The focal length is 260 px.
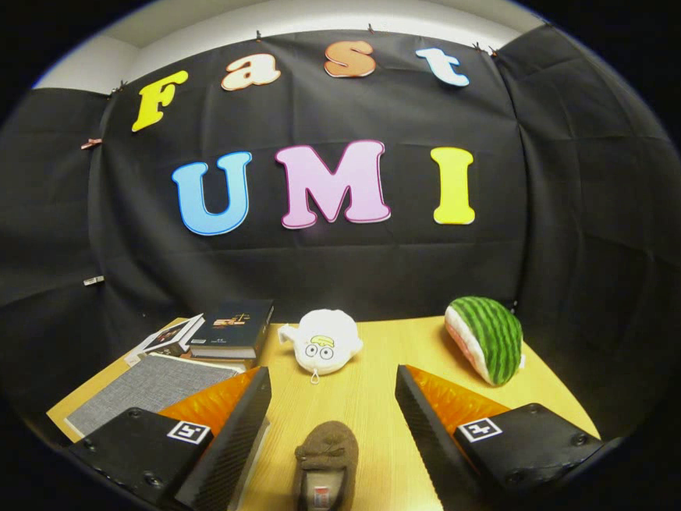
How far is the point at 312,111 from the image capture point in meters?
0.772

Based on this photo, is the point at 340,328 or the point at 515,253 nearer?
the point at 340,328

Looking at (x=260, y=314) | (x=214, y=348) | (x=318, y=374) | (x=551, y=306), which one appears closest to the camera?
(x=214, y=348)

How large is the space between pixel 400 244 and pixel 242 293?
0.624m

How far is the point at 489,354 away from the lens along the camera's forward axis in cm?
40.6

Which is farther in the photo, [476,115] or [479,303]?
[476,115]

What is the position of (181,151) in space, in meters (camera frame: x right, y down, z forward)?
(-0.627, -0.481, 0.794)

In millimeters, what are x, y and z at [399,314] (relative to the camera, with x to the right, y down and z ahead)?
(227, 254, 935)

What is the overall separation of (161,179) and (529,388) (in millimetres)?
1389

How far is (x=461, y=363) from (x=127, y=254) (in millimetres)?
1339

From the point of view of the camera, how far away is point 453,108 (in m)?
0.759

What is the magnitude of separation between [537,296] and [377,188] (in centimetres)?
83.7

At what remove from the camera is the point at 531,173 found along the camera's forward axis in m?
0.787

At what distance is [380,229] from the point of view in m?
0.870

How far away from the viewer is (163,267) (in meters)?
0.883

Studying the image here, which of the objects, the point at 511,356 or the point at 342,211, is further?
the point at 342,211

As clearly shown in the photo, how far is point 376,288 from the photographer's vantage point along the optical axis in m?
0.913

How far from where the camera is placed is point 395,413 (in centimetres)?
38.5

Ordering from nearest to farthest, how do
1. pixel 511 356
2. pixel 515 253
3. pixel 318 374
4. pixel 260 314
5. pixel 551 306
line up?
pixel 511 356 → pixel 318 374 → pixel 260 314 → pixel 551 306 → pixel 515 253

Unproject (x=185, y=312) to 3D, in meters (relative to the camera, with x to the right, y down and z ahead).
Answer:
(-0.672, 0.276, 0.937)

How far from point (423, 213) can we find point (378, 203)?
0.539 ft

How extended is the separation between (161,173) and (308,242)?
2.326 ft

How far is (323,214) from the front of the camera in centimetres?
85.8
